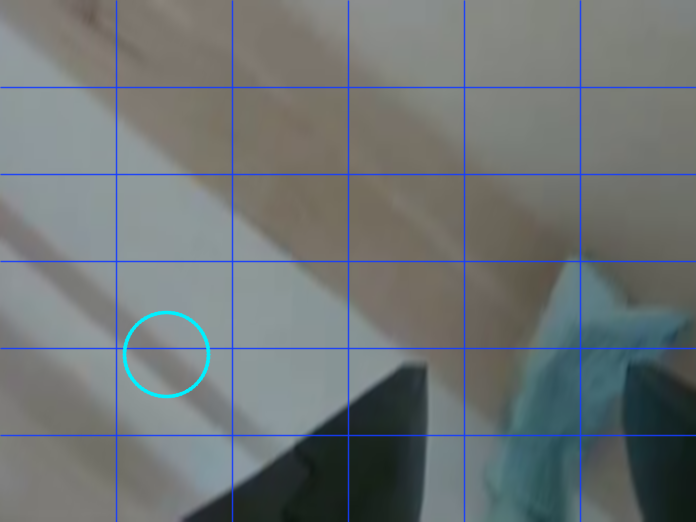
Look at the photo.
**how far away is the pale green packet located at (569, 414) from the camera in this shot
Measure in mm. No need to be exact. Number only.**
109

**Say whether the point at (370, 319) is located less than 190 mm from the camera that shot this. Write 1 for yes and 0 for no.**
1

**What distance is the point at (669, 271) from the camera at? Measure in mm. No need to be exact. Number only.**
105

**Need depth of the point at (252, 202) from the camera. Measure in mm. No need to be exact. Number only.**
138

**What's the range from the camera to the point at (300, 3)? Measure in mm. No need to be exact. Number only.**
125

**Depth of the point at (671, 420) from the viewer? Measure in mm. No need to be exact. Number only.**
80

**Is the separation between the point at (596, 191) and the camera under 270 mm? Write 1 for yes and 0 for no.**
1

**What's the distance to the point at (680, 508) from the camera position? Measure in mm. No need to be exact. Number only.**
78

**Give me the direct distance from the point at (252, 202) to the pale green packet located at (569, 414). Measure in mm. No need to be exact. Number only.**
72

